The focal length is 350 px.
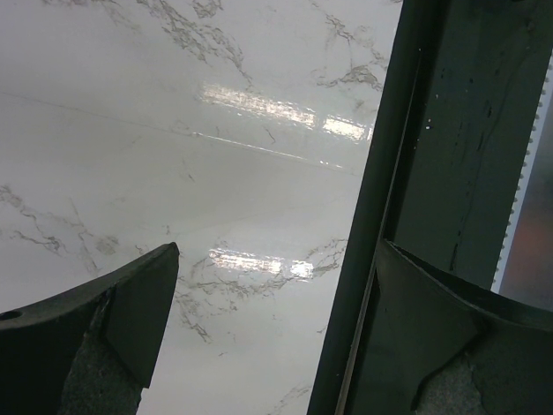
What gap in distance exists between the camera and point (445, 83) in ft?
0.904

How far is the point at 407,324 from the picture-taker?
0.113m

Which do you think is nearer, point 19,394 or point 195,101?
point 19,394

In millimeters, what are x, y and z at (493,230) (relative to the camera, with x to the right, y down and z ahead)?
(193, 21, 303)

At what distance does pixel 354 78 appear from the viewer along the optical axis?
253mm

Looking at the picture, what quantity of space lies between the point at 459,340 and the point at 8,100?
0.800 ft

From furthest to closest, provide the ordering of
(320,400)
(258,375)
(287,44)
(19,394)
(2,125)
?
1. (320,400)
2. (258,375)
3. (287,44)
4. (2,125)
5. (19,394)

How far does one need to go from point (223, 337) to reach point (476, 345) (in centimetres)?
20.6

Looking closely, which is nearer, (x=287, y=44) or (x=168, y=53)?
(x=168, y=53)

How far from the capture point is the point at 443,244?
29.0 centimetres

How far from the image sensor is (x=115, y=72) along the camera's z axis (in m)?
0.208

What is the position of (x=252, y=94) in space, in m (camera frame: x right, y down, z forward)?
(-0.016, -0.076, 0.234)

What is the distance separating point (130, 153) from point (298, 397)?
22.5 cm

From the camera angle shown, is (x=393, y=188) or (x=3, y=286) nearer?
(x=3, y=286)

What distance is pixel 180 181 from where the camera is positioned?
228 mm

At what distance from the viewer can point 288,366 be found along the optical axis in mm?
270

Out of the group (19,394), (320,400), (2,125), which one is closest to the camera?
(19,394)

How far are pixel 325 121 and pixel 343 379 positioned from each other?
21.4 cm

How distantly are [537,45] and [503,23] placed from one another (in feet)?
0.133

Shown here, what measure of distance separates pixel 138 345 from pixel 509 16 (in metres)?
0.354

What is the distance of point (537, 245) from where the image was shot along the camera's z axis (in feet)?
1.065

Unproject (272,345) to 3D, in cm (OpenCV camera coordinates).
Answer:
(-0.3, 10.5, 26.3)

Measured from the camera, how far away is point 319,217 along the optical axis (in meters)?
0.260
